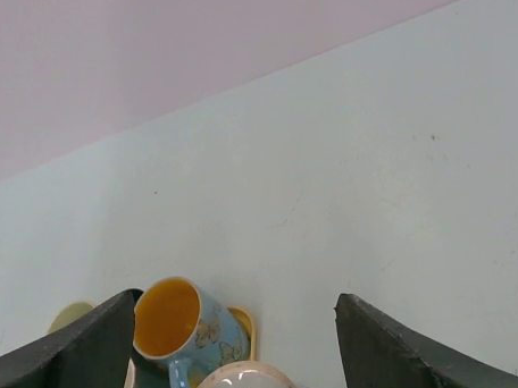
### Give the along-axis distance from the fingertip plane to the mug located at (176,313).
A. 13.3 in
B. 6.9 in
B. 6.9 in

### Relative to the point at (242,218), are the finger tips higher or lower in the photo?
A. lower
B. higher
A. lower

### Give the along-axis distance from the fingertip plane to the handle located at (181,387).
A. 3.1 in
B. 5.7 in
A. 3.1 in

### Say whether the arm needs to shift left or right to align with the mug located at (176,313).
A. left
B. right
A. left

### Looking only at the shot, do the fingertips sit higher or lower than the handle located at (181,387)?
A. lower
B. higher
B. higher

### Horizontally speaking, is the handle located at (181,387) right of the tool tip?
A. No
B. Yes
A. No

